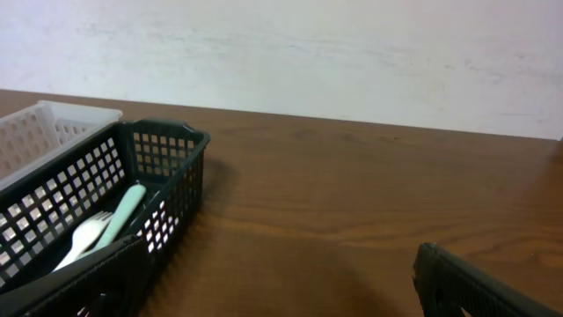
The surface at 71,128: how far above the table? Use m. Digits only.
0.063
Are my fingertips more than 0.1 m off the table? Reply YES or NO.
YES
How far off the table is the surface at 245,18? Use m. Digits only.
0.185
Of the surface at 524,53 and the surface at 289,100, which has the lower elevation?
surface at 289,100
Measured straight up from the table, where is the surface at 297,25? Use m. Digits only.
0.181
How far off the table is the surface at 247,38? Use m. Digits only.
0.152
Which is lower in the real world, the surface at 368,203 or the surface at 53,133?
surface at 368,203
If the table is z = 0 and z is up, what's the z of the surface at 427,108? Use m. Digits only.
0.045
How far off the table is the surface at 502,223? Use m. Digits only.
0.000
